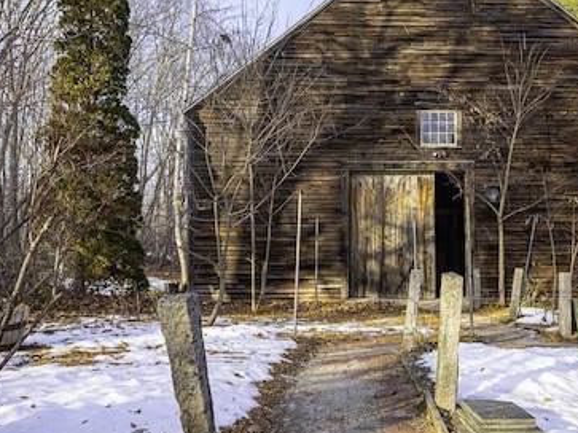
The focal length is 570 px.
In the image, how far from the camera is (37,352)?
8.45m

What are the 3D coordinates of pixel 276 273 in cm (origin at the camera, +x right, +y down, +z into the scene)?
(-27, 139, 1400)

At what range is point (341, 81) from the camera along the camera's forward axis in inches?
552

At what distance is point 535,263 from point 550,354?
6.31 m

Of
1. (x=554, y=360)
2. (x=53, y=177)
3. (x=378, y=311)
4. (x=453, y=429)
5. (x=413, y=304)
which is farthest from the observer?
(x=378, y=311)

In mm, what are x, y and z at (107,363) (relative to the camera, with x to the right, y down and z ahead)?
(-2248, 1866, 7476)

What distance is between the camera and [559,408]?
5.36 meters

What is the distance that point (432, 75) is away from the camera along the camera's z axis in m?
13.8

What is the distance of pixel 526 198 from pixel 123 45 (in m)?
10.8

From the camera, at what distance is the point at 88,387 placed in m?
6.12

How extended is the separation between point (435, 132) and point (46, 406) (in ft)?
35.7

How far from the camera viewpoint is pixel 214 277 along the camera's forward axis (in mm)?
14135

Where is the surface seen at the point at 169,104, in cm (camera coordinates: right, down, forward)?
(-581, -557, 3005)

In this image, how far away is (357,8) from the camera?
14.1 m

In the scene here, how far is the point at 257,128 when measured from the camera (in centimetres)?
1361

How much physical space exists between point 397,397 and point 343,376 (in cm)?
121

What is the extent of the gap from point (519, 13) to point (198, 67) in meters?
14.2

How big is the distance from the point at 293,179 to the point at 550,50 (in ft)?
23.2

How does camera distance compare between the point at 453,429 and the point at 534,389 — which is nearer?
the point at 453,429

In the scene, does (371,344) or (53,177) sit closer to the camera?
(53,177)

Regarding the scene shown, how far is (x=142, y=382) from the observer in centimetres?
637

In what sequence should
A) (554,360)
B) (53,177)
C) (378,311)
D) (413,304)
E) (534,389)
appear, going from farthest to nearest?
1. (378,311)
2. (413,304)
3. (554,360)
4. (534,389)
5. (53,177)

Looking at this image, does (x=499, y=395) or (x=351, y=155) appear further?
(x=351, y=155)
